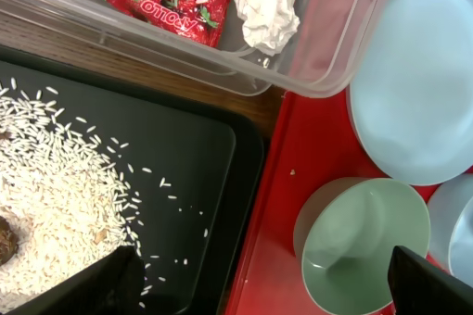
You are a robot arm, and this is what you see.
In this wrist-cam shot, is the black tray located at x=201, y=146 on the left or the right side of the fingers?
Answer:
left
Along the gripper's axis, how far is the red tray located at x=285, y=173 ahead of the jaws? Report lengths in cm. Leave out the unit.
Answer:
14.7
What is the forward (approach-axis) distance from the jaw tips to the black tray located at x=201, y=146? Report lengths in cm. Leave out the unit.
Answer:
13.3
quick check: the red tray located at x=285, y=173 left or right of the tool tip
Answer:
right
